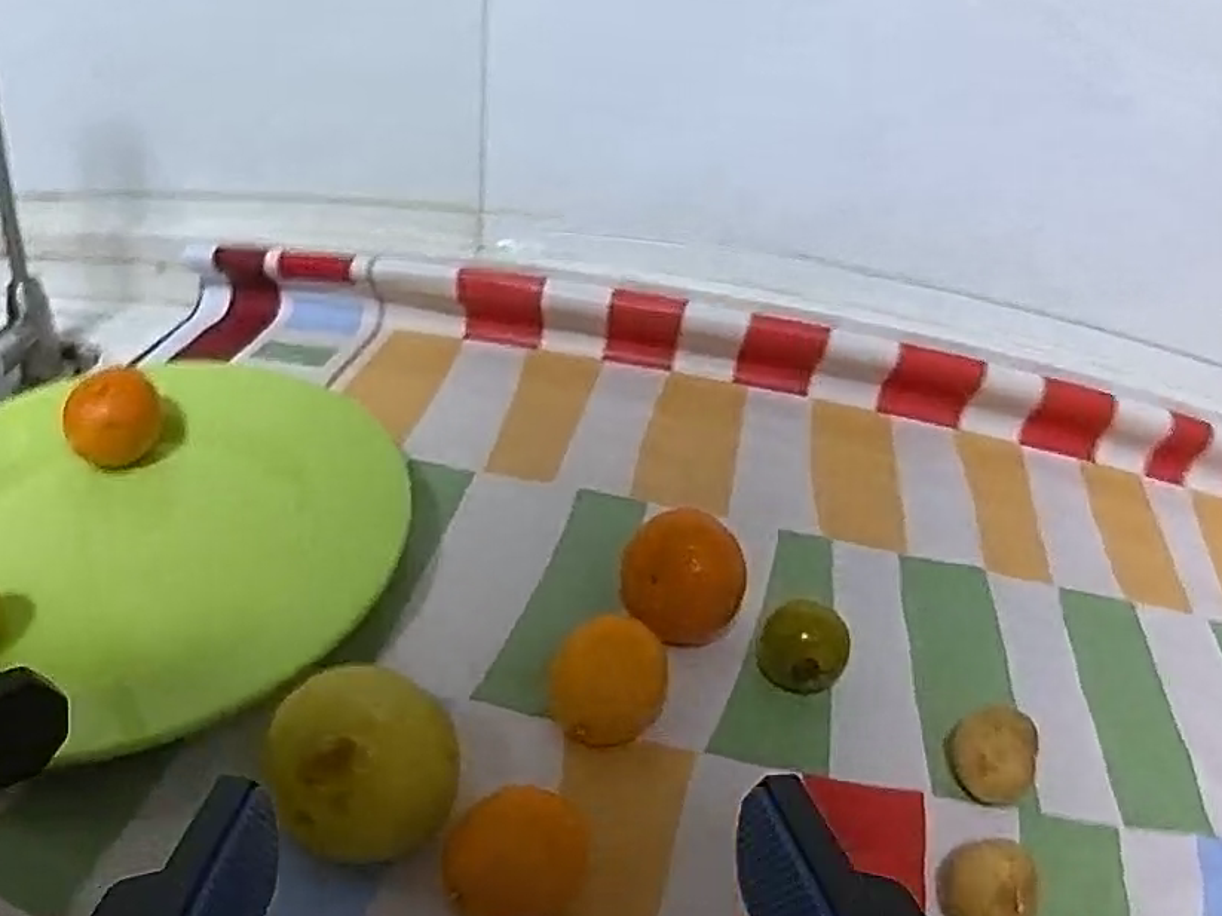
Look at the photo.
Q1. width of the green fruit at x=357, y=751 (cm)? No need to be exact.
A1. Approx. 5 centimetres.

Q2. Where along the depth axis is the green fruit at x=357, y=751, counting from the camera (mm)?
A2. Approx. 197 millimetres.

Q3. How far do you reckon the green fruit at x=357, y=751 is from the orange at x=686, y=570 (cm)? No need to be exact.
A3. Approx. 12 centimetres.

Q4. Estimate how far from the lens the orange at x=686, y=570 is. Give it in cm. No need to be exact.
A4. Approx. 27 centimetres.

